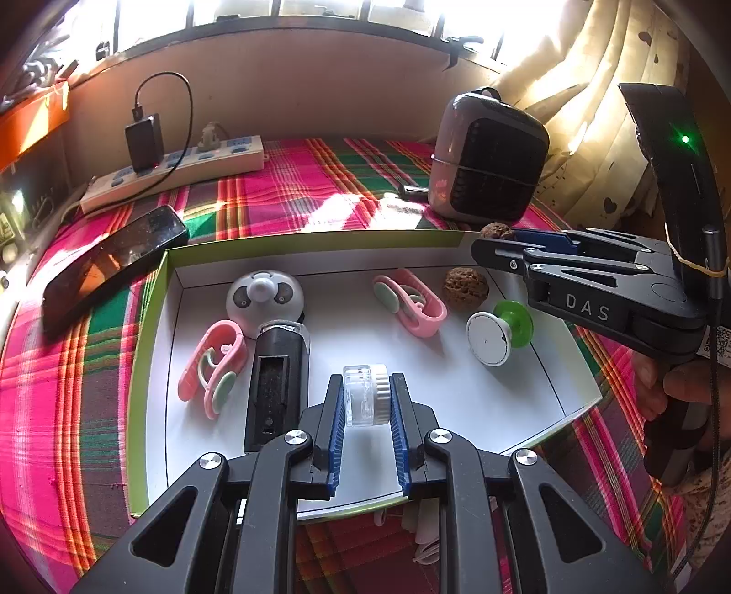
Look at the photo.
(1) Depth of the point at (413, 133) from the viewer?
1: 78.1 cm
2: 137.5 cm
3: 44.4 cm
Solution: 3
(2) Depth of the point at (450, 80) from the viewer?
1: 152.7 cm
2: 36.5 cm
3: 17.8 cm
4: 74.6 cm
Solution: 2
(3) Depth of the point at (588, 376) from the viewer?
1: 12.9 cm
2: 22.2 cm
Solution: 1
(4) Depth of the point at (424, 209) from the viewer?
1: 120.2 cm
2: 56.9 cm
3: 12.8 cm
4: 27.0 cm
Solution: 4
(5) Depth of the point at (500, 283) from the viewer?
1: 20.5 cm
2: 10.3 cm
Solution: 1
